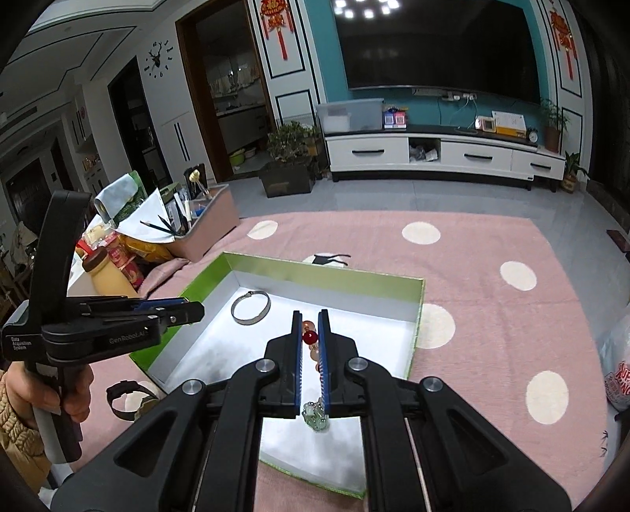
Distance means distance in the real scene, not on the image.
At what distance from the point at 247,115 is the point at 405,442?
3.807 meters

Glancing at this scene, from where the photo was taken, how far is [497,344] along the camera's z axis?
0.688 ft

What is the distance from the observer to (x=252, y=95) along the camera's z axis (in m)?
3.312

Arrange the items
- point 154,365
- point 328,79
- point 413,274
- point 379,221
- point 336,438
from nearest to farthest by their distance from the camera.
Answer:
point 336,438 < point 154,365 < point 413,274 < point 379,221 < point 328,79

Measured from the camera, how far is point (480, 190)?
1393 mm

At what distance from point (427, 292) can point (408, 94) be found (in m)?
1.874

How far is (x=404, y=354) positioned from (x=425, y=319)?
0.192 feet

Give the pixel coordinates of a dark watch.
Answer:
(125, 396)

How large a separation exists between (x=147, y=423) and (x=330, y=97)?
7.052 feet

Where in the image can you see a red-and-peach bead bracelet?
(309, 336)

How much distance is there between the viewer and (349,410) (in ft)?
0.219

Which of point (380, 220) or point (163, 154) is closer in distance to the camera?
point (380, 220)

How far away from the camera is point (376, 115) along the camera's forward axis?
1.452m

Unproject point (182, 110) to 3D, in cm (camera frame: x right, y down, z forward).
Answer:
(-144.5, -163.7, 208.0)

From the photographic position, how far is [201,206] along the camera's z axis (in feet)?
1.722

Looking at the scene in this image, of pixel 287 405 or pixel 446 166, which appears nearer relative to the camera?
pixel 287 405

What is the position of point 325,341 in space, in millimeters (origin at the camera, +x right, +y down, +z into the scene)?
(6, 37, 100)

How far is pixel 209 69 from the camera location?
2.958m

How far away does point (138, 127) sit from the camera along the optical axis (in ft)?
9.463
